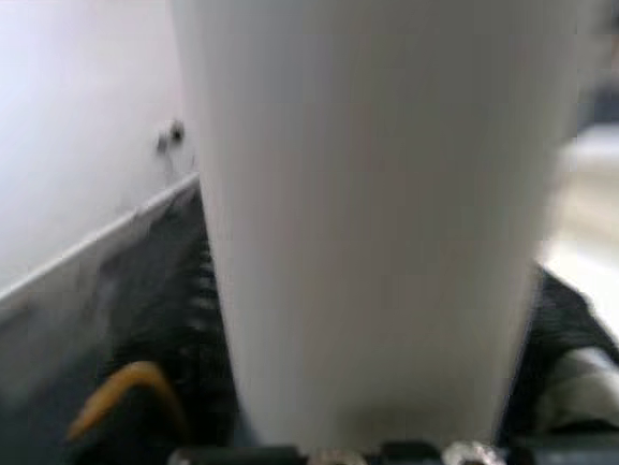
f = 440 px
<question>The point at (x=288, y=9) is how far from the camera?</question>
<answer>Approx. 4.3 cm.</answer>
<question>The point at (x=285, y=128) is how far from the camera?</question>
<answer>Approx. 4.9 cm.</answer>
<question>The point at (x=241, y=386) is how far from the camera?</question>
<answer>Approx. 6.4 cm.</answer>
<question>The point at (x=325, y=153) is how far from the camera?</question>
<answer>Approx. 4.9 cm.</answer>
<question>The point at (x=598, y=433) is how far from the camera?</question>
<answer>Approx. 6.1 cm.</answer>
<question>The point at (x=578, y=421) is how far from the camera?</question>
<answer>Approx. 6.2 cm.</answer>
